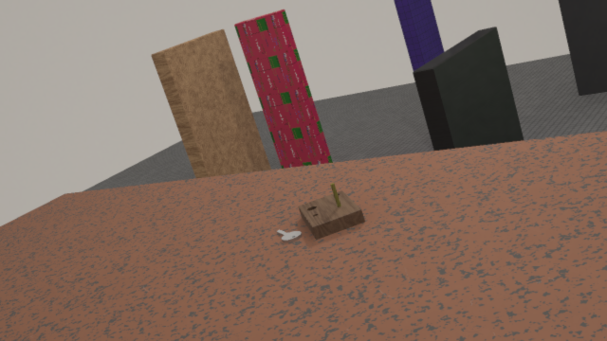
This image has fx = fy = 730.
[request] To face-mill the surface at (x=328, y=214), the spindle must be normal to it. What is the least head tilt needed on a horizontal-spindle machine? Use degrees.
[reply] 90 degrees.
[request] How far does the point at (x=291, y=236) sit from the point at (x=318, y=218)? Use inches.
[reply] 1.5 in.
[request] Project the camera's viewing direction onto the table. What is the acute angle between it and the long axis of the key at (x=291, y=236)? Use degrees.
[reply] 22 degrees.
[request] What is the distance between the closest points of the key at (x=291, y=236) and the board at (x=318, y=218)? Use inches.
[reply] 0.4 in.
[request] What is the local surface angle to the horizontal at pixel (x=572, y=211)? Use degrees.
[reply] 0 degrees.
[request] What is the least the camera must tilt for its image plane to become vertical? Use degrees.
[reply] 14 degrees.
